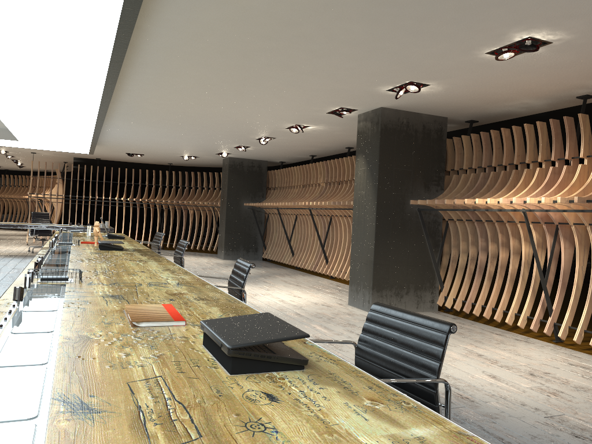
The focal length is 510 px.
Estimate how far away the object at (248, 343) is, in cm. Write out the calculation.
Endpoints: (203, 343), (309, 336)
True span ≈ 34.7 cm
Span in pixels = sqrt((309 - 203)^2 + (343 - 336)^2) = 106 px
Depth = focal length * true span / span in pixels = 510 * 34.7 / 106 = 167.0 cm
